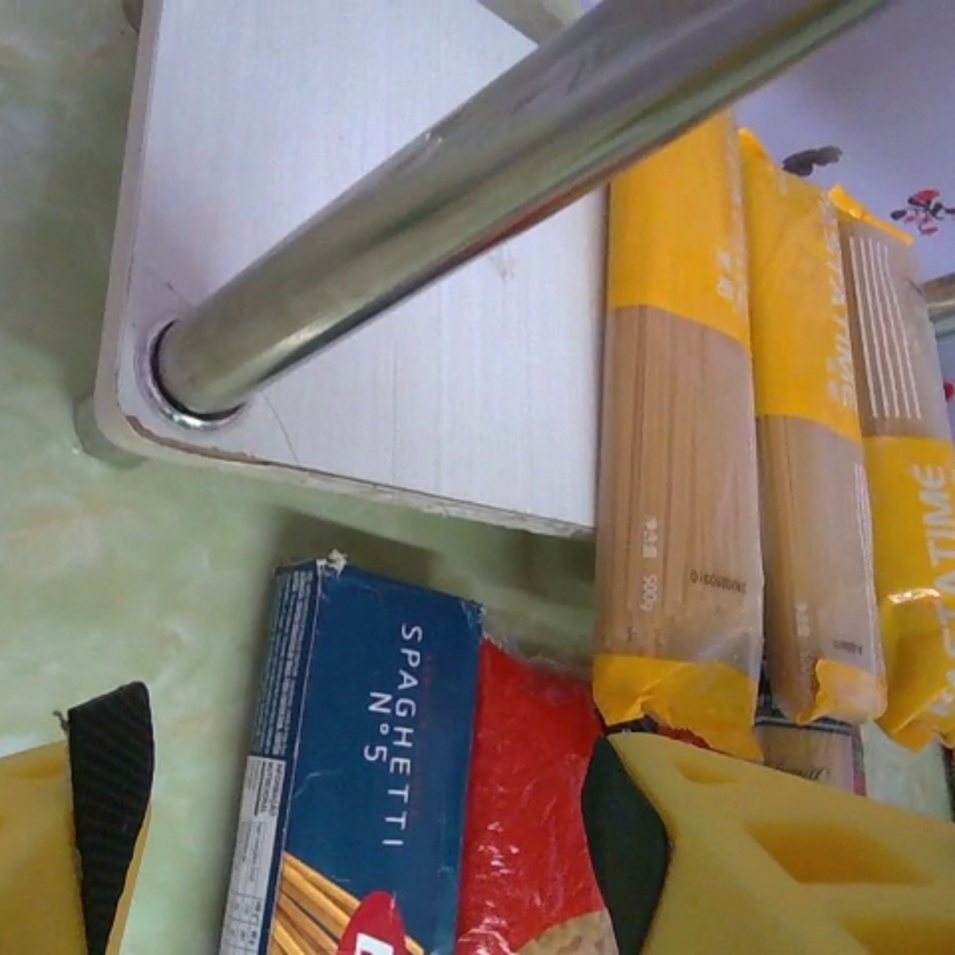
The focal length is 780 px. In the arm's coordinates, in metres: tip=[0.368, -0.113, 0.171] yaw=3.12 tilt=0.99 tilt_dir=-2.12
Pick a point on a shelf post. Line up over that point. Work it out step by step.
Shelf post: at (484, 180)
Spot straight below the gripper: (30, 711)
Offset right in the image ≈ 0.005 m
Offset up in the image ≈ 0.069 m
Image right, in the arm's axes = (cos(yaw), sin(yaw)) = (cos(3.12), sin(3.12)) = (-1.000, 0.022)
Image up, in the arm's axes = (-sin(yaw), cos(yaw)) = (-0.022, -1.000)
Move = offset right * image right + offset up * image up = 0.005 * (-1.000, 0.022) + 0.069 * (-0.022, -1.000) = (-0.007, -0.069) m
Goal = tip + move = (0.368, -0.113) + (-0.007, -0.069) = (0.361, -0.182) m
Distance to move = sqrt((-0.007)^2 + (-0.069)^2) = 0.069 m
Already lined up (within 0.02 m)? 0.069 >= 0.02, so no
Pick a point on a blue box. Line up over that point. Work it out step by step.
Blue box: at (365, 774)
Spot straight below the gripper: (30, 711)
Offset right in the image ≈ 0.091 m
Offset up in the image ≈ -0.017 m
Image right, in the arm's axes = (cos(yaw), sin(yaw)) = (cos(3.12), sin(3.12)) = (-1.000, 0.022)
Image up, in the arm's axes = (-sin(yaw), cos(yaw)) = (-0.022, -1.000)
Move = offset right * image right + offset up * image up = 0.091 * (-1.000, 0.022) + (-0.017) * (-0.022, -1.000) = (-0.091, 0.019) m
Goal = tip + move = (0.368, -0.113) + (-0.091, 0.019) = (0.277, -0.094) m
Distance to move = sqrt((-0.091)^2 + 0.019^2) = 0.093 m
Already lined up (within 0.02 m)? 0.093 >= 0.02, so no
